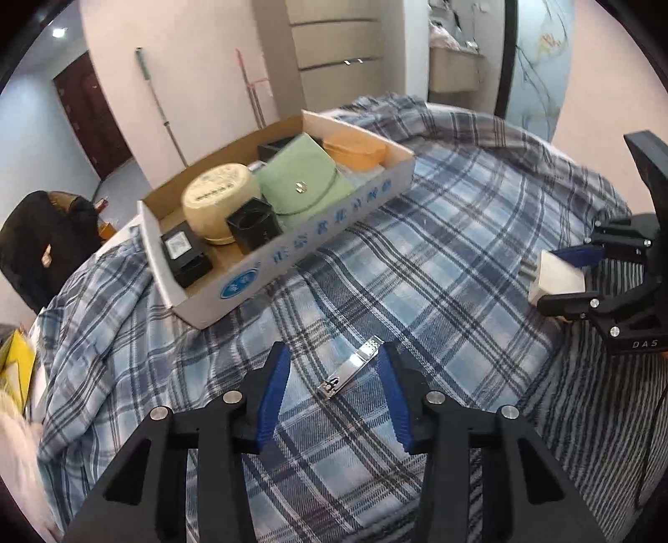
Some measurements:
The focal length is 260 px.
Between the nail clipper seen at (349, 368) and the cardboard box seen at (292, 255), the greater distance from the camera belongs to the cardboard box.
Comparing the plaid cloth seen at (439, 250) with the surface at (321, 494), the nearer to the camera is the surface at (321, 494).
The camera sees the round tin seen at (217, 200) at a depth of 179 mm.
The range from the camera to the surface at (381, 165) is 243 mm.
Measured from the camera, the surface at (163, 116) is 966 mm away.
By my estimate, the surface at (142, 185) is 1926 mm from the camera.
The surface at (352, 402) is at a depth of 136 mm.
